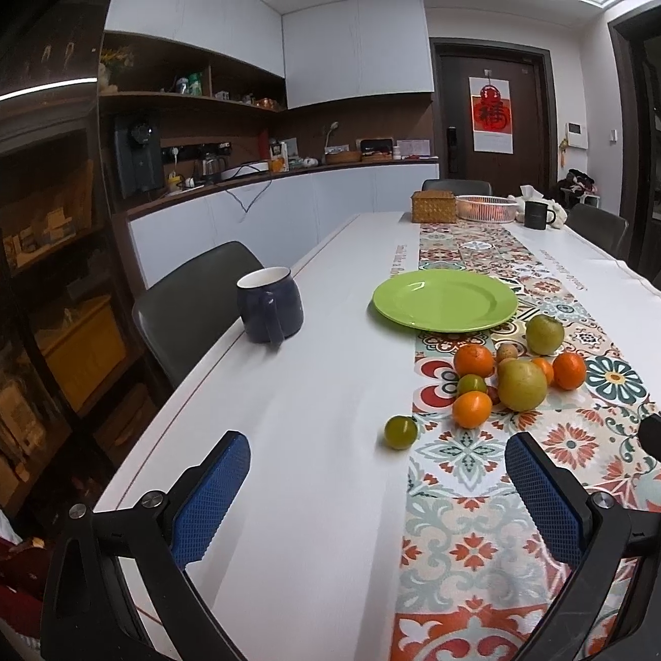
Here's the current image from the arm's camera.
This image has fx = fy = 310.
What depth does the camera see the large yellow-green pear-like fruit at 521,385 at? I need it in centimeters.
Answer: 25.7
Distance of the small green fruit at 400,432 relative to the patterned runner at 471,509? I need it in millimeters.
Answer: 85
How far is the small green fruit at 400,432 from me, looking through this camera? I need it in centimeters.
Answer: 24.8
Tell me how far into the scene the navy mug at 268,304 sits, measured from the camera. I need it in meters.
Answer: 0.366
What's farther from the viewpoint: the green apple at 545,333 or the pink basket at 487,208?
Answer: pink basket
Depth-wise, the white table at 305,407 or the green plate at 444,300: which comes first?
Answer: white table
